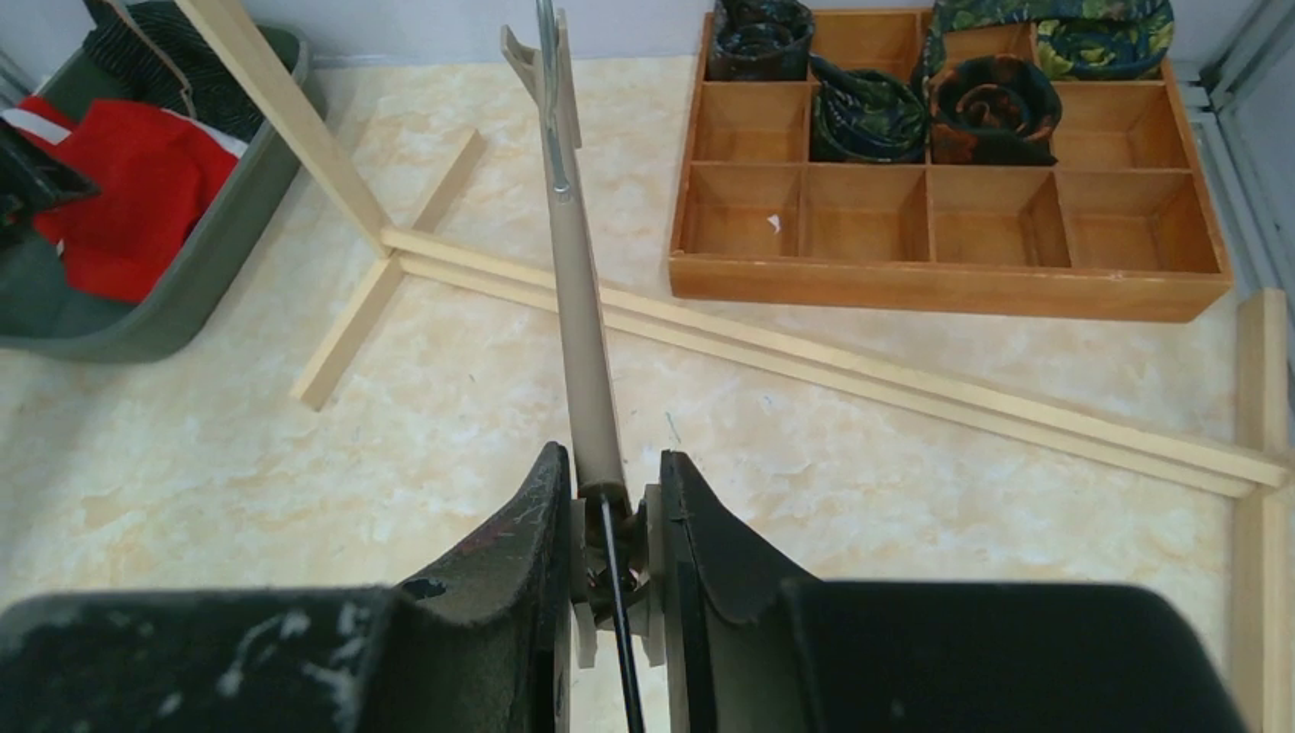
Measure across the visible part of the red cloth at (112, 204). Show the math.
True size ~ 16.3 cm
Endpoints: (66, 273), (174, 115)
Apparent size = sqrt((174 - 66)**2 + (273 - 115)**2) = 191 px
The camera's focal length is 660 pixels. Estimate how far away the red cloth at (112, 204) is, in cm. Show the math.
Depth = focal length * true size / apparent size = 660 * 16.3 / 191 = 56.3 cm
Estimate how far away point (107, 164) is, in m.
0.550
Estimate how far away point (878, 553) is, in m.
0.392
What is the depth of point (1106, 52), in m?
0.488
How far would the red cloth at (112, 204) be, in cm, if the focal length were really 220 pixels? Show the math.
Depth = focal length * true size / apparent size = 220 * 16.3 / 191 = 18.8 cm
